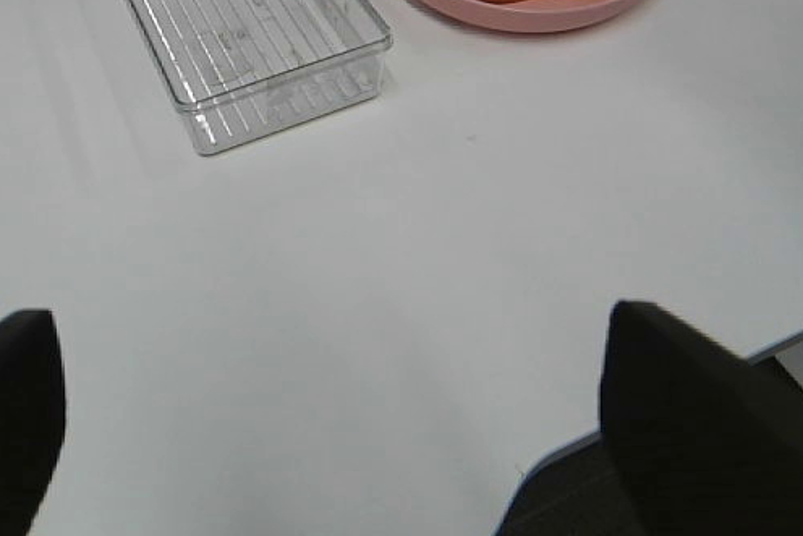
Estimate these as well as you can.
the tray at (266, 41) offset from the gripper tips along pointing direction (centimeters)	42.7
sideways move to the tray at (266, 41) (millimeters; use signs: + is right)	-37
